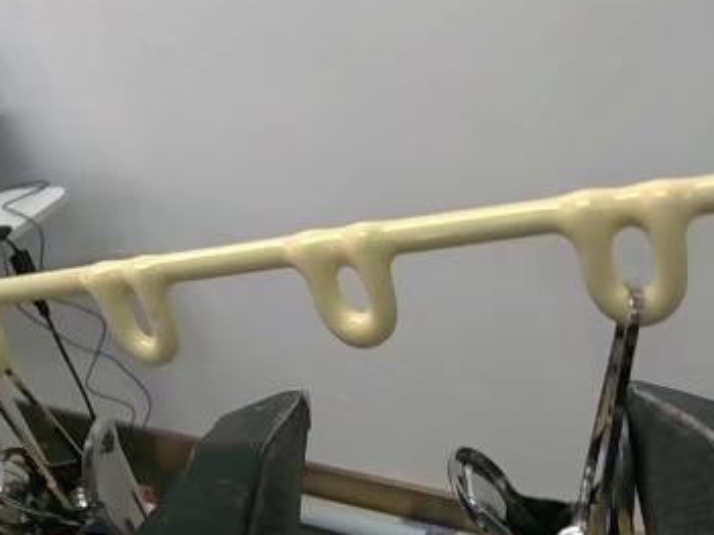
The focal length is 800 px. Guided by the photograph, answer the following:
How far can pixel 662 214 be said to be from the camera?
0.09 meters

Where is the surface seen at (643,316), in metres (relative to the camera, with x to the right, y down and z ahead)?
(0.035, 0.006, 0.095)

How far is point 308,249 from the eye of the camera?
0.342 feet

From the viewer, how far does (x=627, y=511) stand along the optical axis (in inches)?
3.90

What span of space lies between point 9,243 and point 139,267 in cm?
97.3

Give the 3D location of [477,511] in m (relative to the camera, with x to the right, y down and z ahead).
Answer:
(0.018, 0.035, 0.113)

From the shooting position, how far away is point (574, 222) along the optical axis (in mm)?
93

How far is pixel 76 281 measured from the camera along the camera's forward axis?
0.12m

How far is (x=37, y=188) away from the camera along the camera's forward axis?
112.9cm

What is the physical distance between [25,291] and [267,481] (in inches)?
2.63

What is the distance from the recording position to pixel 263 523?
0.07 m

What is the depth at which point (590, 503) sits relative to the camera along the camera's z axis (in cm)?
10.0

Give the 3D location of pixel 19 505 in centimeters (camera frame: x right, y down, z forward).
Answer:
(-6.1, 4.3, 14.3)

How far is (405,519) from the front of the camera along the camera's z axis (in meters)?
1.17
